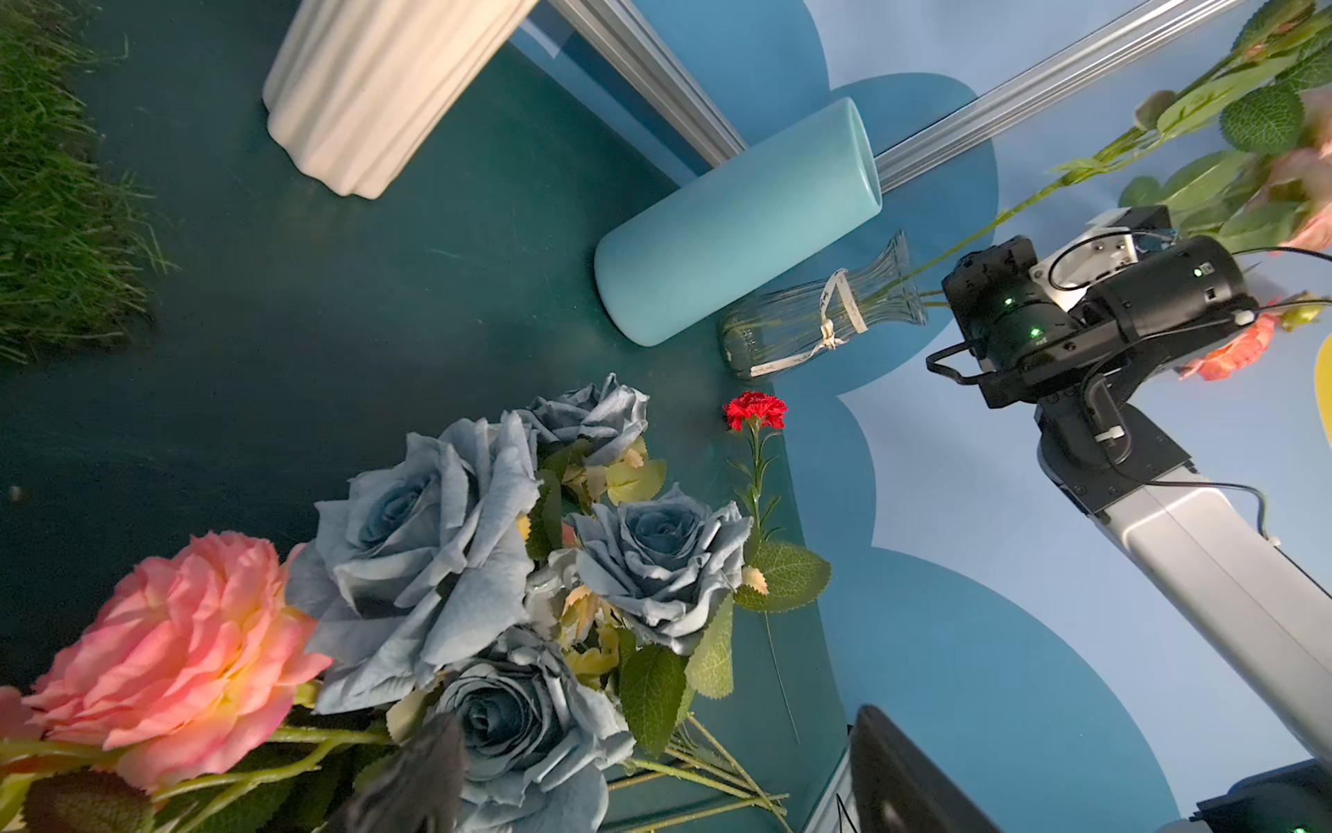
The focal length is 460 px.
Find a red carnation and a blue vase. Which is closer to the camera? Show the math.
Red carnation: pixel (751, 406), depth ≈ 50.6 cm
Blue vase: pixel (765, 209), depth ≈ 30.8 cm
Comparison: 30.8 < 50.6
Closer to the camera: blue vase
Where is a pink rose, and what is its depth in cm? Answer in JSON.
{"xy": [187, 666], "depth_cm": 12.2}
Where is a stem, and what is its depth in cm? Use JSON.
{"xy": [765, 796], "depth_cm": 43.4}
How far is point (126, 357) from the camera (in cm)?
16.5
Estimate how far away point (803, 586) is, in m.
0.21
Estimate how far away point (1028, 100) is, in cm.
53.2
